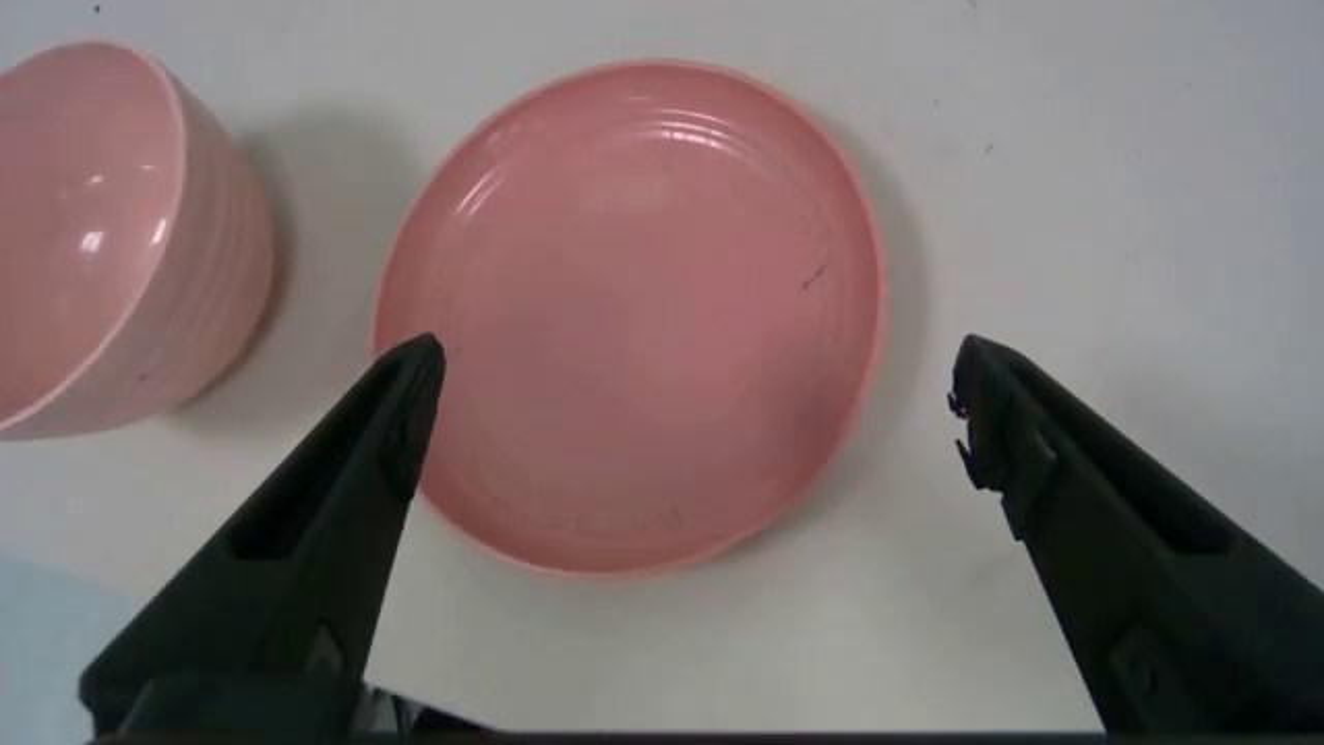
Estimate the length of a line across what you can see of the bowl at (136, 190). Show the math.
True size ≈ 12.2 cm
Edges: (136, 52), (136, 419)
Size in the image = 419 - 52 = 367 px
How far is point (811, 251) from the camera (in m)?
0.198
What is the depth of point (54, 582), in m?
0.271
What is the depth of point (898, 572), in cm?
18.0
